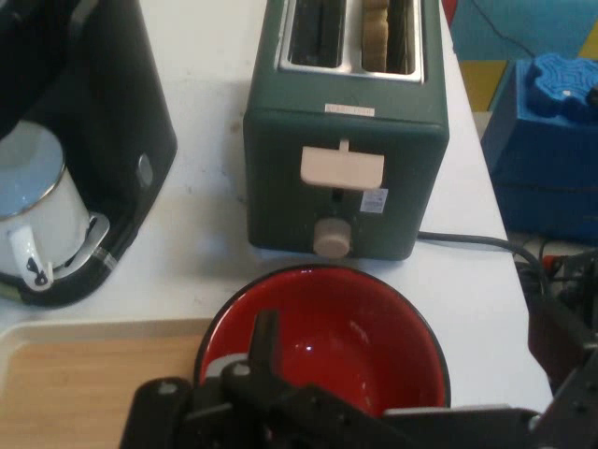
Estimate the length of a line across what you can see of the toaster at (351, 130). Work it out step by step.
Real size ~ 12.5 cm
Edges: (243, 130), (448, 130)
Size in pixels = 448 - 243 = 205 px
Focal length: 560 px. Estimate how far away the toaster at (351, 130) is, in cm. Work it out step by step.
Depth = focal length * real size / size in pixels = 560 * 12.5 / 205 = 34.1 cm
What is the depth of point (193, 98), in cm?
56.4
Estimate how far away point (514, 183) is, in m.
1.047
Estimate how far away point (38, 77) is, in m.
0.331
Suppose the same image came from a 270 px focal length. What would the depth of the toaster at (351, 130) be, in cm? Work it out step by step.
Depth = focal length * real size / size in pixels = 270 * 12.5 / 205 = 16.5 cm
